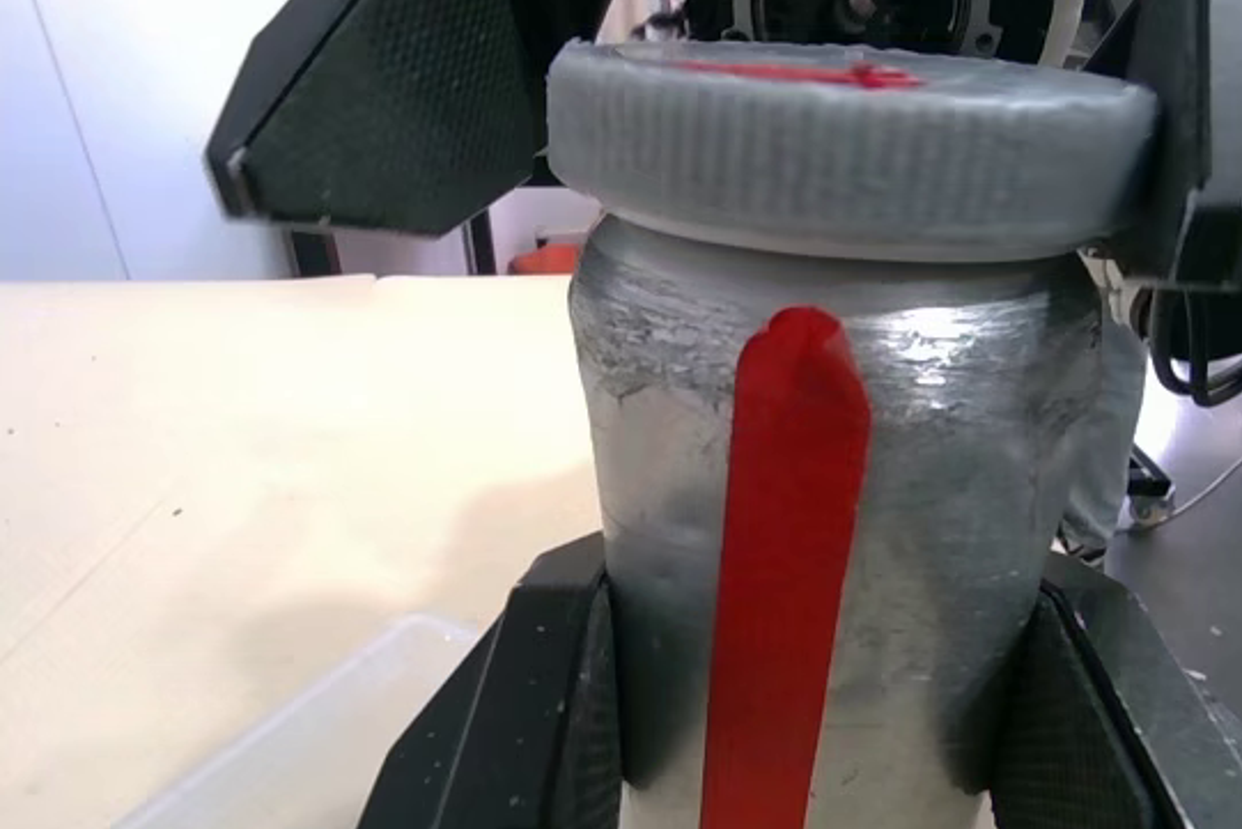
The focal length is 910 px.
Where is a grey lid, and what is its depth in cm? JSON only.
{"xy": [981, 161], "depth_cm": 5.7}
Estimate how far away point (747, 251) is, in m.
0.063
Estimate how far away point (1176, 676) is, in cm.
6.9
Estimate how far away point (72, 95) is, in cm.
82.3
